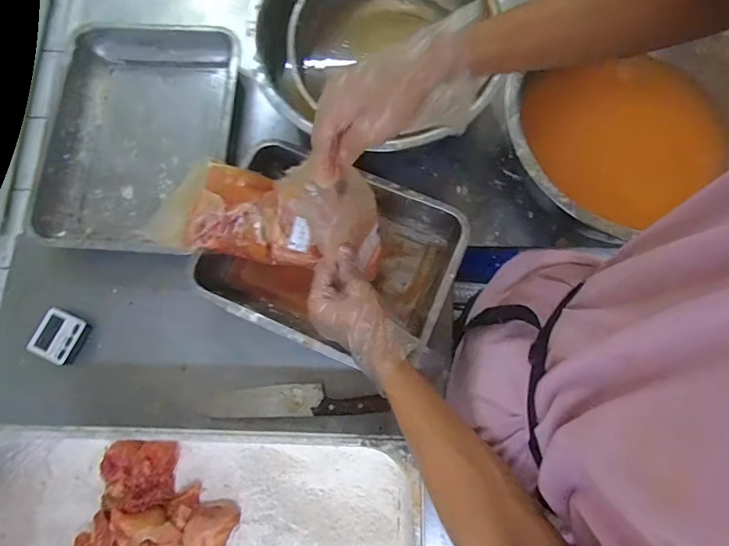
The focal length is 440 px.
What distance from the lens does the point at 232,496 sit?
60.2cm

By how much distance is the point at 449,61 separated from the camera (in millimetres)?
355

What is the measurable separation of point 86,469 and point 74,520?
2.64 inches

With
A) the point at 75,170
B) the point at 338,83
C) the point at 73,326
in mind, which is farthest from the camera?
the point at 75,170

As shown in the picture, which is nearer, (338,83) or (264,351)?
(338,83)

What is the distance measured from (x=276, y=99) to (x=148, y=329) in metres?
0.398

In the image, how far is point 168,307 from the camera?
699 mm

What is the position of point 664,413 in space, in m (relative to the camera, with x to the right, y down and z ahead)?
(0.170, 0.080, 0.251)

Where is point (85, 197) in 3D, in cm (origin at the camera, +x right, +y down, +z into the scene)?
(-46.1, -12.4, 73.2)

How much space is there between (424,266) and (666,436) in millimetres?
457

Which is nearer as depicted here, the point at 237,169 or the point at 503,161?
the point at 237,169

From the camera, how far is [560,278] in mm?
478

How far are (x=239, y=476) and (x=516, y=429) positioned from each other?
1.242ft

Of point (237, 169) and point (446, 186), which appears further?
point (446, 186)

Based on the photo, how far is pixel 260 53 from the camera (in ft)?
2.089

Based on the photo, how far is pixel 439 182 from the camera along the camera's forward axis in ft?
2.365

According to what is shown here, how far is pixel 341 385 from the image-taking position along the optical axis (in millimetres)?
657

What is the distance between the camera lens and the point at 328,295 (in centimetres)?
50.8

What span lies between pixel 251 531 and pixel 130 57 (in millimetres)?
792

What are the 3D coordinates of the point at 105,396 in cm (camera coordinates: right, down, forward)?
(-37.6, 18.0, 64.4)

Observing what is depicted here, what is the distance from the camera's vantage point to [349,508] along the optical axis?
23.85 inches

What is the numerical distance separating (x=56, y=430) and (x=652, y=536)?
1.871ft

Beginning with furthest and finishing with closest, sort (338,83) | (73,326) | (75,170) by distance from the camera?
1. (75,170)
2. (73,326)
3. (338,83)
